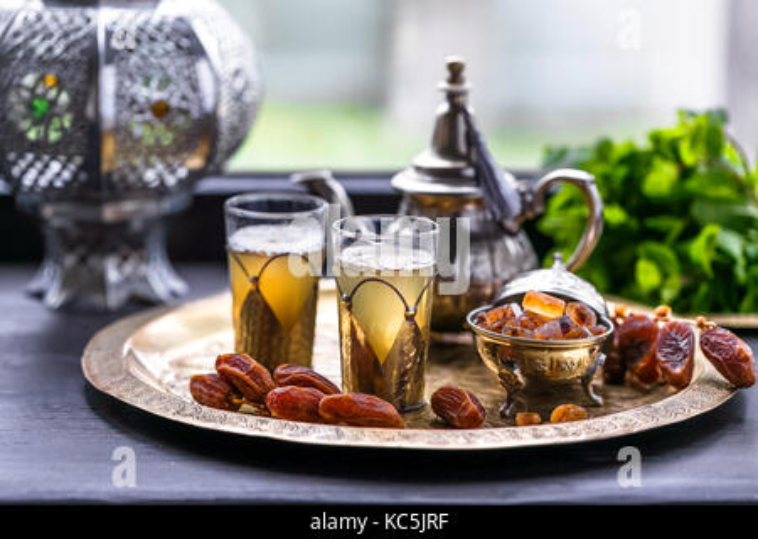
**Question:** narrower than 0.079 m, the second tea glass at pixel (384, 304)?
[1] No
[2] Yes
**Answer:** 2

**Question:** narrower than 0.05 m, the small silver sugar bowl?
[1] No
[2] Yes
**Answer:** 1

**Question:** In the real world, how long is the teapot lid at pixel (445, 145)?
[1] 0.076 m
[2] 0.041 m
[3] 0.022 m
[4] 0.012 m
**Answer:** 1

